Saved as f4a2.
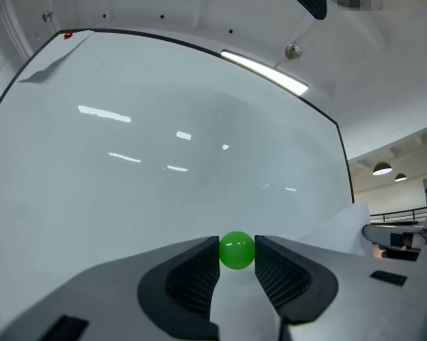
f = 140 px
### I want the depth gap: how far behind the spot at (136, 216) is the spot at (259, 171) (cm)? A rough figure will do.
About 8 centimetres.

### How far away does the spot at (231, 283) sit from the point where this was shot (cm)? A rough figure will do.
About 19 centimetres.

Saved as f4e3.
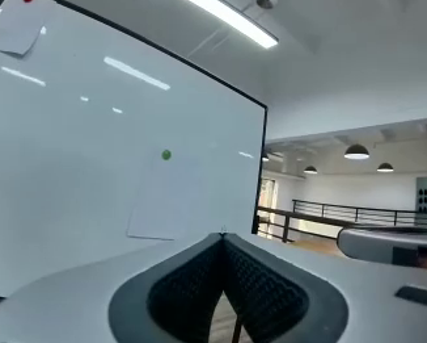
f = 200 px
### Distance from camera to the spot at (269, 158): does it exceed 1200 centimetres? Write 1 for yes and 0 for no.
0

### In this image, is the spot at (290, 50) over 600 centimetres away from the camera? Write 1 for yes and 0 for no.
0

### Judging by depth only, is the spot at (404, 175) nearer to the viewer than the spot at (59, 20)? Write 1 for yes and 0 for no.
0

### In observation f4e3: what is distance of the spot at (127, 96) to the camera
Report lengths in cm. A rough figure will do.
About 56 centimetres.

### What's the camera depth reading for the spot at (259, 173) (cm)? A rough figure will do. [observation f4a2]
About 27 centimetres.

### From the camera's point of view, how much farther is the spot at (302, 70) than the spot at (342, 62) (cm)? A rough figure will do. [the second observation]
About 60 centimetres.

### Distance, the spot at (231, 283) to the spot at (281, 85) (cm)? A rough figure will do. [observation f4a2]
About 56 centimetres.

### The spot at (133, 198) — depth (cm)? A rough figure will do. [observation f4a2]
About 19 centimetres.

